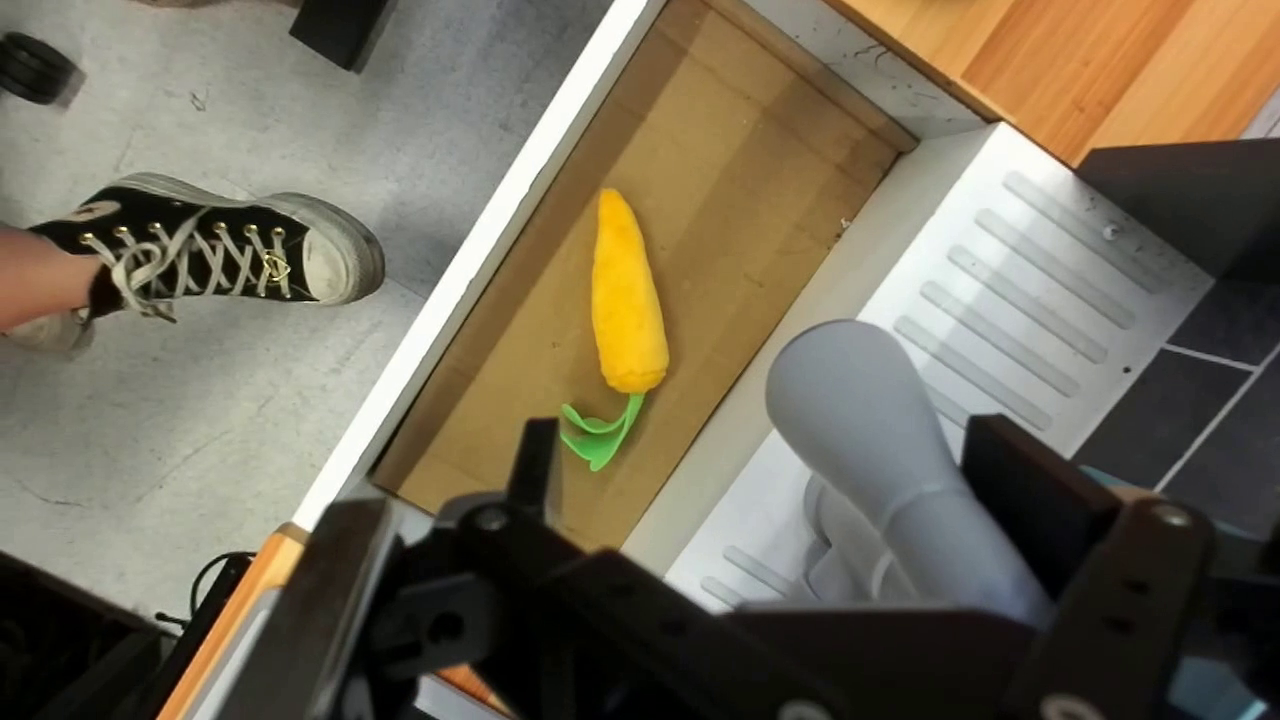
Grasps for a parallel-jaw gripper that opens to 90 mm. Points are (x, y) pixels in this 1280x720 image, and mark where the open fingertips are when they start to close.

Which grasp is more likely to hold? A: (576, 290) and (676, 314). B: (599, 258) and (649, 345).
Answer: A

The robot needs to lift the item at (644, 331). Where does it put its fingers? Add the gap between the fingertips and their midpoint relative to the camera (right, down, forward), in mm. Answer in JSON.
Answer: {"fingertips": [[570, 311], [673, 291]], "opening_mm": 57, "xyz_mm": [-9, -32, 395]}

